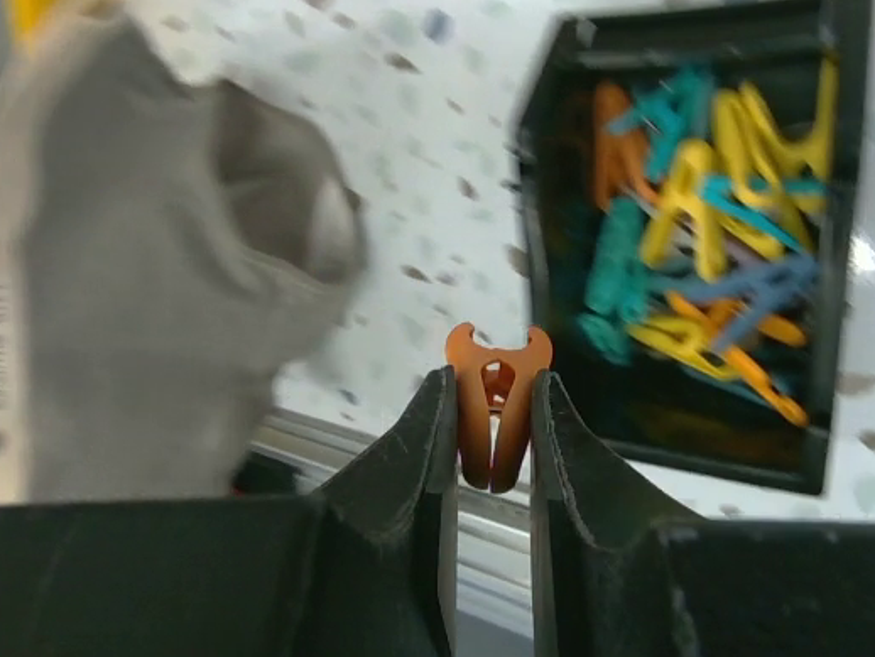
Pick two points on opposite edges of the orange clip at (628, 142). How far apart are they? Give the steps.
Real size ≈ 2.5 cm
Edge pixels: (594, 148), (648, 140)
Apparent size = √((648 − 594)² + (148 − 140)²) = 55 px
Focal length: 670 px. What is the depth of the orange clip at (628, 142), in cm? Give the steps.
Distance from the camera = focal length × real size / apparent size = 670 × 2.5 / 55 = 30.5 cm
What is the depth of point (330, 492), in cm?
8.1
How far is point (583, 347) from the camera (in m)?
0.313
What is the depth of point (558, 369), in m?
0.292
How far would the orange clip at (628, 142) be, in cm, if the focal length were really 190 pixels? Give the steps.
Distance from the camera = focal length × real size / apparent size = 190 × 2.5 / 55 = 8.6 cm
